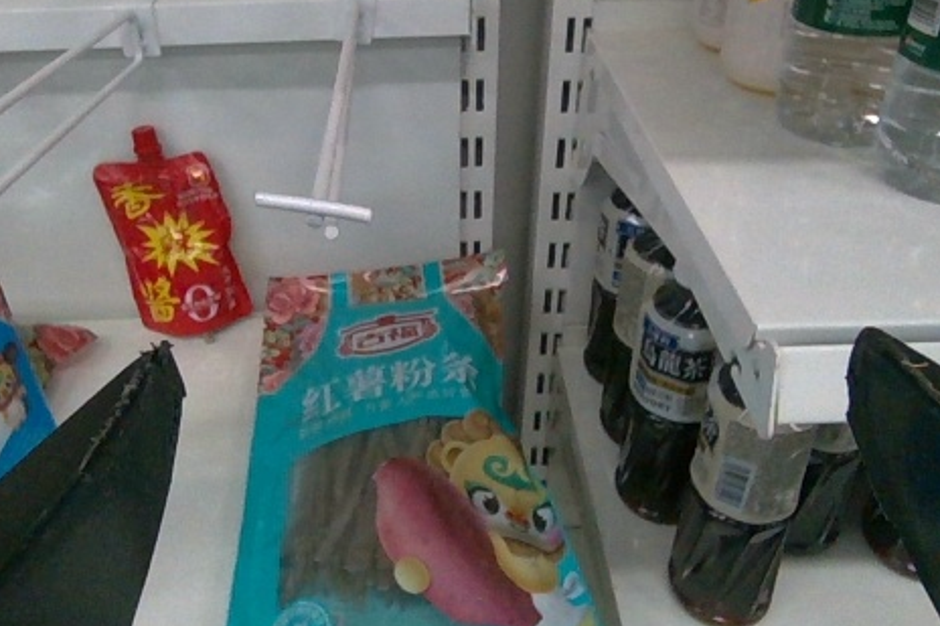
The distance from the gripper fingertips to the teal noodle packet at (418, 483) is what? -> Estimated at 40.2 centimeters.
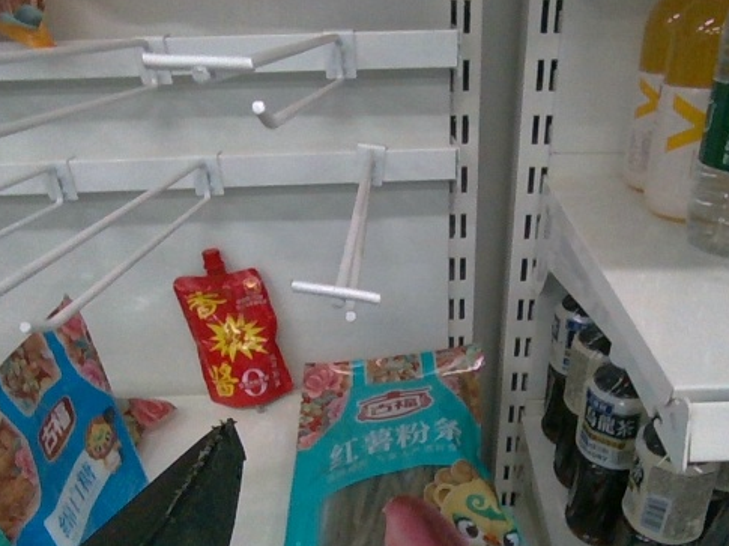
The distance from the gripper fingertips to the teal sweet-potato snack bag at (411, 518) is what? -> Estimated at 39.0 centimeters.
